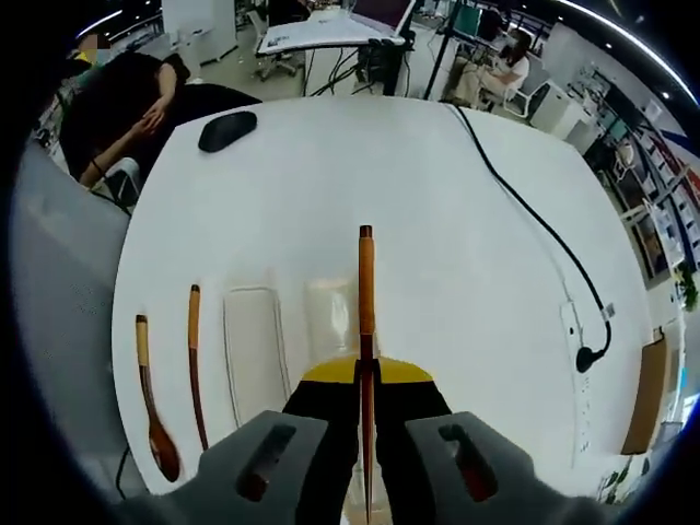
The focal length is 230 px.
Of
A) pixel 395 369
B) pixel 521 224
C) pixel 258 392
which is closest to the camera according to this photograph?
pixel 395 369

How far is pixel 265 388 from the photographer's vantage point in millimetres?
155

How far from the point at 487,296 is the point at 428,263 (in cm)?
7.5

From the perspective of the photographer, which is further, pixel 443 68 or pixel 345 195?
pixel 443 68

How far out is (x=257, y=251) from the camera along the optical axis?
0.683 ft

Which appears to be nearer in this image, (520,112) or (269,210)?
(269,210)

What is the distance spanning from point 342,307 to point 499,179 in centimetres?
29.2

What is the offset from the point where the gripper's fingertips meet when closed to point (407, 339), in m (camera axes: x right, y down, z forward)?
(0.028, 0.017, 0.061)

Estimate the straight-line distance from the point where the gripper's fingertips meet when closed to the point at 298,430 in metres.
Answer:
0.081

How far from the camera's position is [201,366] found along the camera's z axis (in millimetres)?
153

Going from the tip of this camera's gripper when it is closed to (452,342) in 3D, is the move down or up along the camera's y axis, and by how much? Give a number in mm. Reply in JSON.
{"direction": "down", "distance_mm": 25}

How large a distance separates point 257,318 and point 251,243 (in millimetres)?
76

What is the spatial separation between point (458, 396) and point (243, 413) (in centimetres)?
18.9

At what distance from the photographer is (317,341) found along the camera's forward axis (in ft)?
0.578

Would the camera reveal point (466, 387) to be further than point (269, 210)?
No

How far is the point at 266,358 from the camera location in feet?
0.547

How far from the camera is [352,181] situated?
25.8 centimetres

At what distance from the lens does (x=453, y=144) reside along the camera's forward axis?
0.322 metres

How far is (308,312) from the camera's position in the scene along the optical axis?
18.9cm

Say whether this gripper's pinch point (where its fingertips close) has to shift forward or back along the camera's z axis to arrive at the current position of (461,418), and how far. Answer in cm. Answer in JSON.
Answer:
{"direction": "back", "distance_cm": 7.2}

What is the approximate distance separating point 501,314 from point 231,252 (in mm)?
284

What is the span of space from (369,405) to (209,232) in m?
0.225

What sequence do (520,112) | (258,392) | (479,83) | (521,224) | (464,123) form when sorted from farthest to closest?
(520,112) → (479,83) → (464,123) → (521,224) → (258,392)

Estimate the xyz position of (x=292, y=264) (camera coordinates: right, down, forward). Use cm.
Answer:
(-6.4, 0.8, 20.7)

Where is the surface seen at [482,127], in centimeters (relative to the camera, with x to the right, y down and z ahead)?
(24.8, -26.4, 37.5)

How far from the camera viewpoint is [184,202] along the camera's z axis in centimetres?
22.3

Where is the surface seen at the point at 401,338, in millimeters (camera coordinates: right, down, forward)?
(34, 71, 188)
